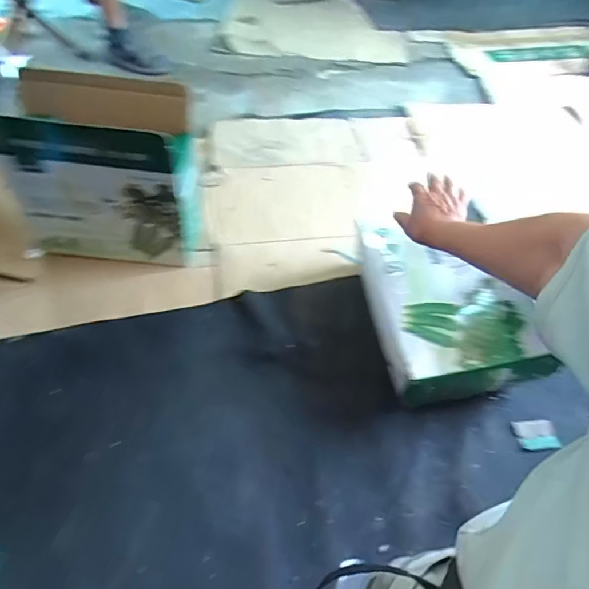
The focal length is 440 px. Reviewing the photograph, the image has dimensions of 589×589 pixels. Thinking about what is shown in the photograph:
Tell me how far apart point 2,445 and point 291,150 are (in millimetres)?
979

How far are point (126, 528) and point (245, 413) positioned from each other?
9.85 inches

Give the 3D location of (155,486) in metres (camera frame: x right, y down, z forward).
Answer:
(-0.222, 0.306, 0.702)

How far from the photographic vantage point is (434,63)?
157.5 centimetres

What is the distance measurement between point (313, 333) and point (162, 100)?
522 millimetres

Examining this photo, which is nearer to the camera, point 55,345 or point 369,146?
point 55,345

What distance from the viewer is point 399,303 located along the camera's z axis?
0.789 meters

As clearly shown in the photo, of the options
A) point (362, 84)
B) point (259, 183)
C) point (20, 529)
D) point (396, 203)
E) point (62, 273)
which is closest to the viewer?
point (20, 529)

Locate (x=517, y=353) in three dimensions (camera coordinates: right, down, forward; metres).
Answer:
(0.348, 0.092, 0.712)

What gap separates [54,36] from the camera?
1326 millimetres

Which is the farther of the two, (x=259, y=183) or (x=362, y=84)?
(x=362, y=84)

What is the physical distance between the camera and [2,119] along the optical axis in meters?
0.678

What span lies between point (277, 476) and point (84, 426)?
0.341 meters

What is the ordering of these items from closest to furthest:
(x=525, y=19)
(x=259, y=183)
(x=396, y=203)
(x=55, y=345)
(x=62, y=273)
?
(x=55, y=345)
(x=62, y=273)
(x=259, y=183)
(x=396, y=203)
(x=525, y=19)

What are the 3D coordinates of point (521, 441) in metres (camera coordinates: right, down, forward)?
(0.395, 0.255, 0.799)

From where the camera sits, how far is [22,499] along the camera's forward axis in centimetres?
66.9

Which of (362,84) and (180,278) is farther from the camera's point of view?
(362,84)

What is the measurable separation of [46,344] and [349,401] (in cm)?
58.1

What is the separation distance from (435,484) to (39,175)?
0.872 metres

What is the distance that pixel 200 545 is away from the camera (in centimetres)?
66.6

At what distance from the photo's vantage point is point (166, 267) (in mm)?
965

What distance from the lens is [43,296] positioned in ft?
2.972

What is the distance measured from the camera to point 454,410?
2.686ft
